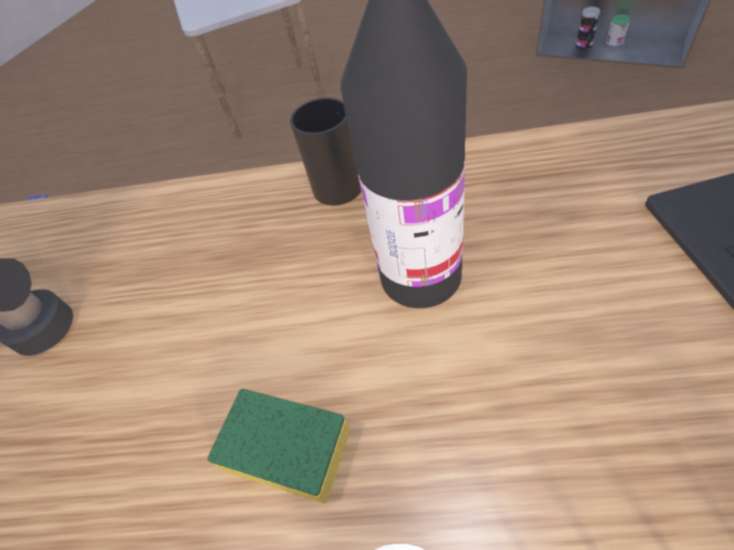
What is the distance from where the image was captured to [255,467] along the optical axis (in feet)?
1.26

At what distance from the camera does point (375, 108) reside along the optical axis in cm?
30.8

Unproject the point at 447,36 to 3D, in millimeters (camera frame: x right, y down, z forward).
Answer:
(52, -154, 306)

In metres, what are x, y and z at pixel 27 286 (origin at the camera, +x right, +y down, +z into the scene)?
(-0.349, 0.012, 0.490)

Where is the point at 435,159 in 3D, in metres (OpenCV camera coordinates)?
(0.049, -0.082, 0.339)

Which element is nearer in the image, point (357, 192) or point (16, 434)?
point (16, 434)

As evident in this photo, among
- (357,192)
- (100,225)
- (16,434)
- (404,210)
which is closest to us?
(404,210)

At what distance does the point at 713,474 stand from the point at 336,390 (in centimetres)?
30.8

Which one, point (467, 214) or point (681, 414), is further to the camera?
point (467, 214)

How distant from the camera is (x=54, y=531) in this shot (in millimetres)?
409

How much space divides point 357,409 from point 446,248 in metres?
0.17

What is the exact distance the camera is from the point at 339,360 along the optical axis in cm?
46.7

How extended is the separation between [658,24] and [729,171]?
5.949 ft

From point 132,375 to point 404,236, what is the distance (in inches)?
12.52

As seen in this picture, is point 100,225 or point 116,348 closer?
point 116,348

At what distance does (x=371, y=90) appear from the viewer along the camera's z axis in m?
0.30

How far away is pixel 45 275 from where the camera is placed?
1.960 feet

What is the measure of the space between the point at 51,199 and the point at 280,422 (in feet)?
1.75

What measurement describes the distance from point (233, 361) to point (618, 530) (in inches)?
14.24

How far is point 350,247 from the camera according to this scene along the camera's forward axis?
1.810 ft

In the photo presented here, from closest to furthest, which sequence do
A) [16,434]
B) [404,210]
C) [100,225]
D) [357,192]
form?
[404,210]
[16,434]
[357,192]
[100,225]

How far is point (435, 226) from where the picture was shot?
39.4 centimetres

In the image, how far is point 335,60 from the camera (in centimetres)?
224.6
